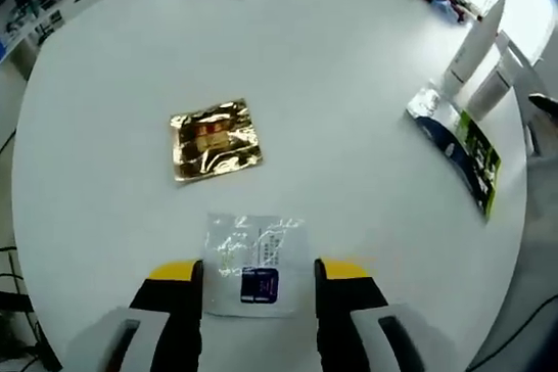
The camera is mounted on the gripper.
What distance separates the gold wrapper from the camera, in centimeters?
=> 16.0
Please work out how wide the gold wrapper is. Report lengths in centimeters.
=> 6.5
